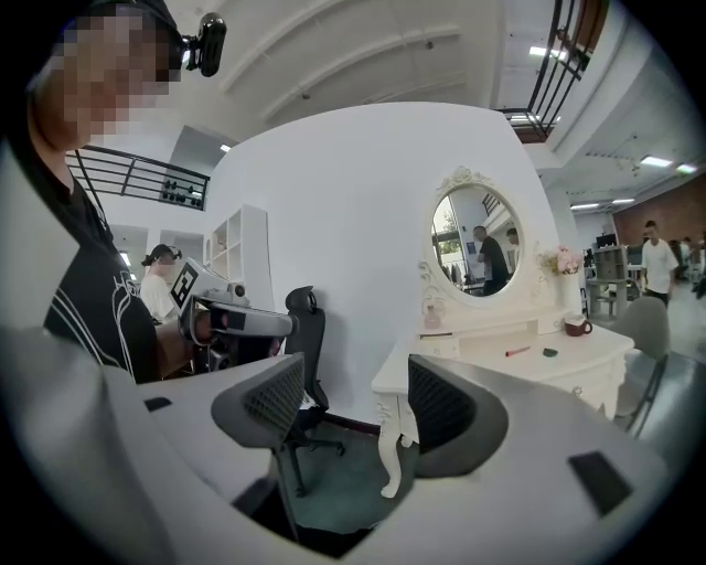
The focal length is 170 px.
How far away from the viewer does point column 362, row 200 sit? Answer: Roughly 1.021 metres.
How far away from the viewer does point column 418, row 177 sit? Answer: Roughly 0.853 metres.
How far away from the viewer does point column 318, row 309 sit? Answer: Roughly 0.950 metres.
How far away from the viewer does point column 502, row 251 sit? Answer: Roughly 0.680 metres.
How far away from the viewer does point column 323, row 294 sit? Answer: Roughly 1.149 metres.
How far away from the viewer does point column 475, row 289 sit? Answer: Roughly 0.732 metres.
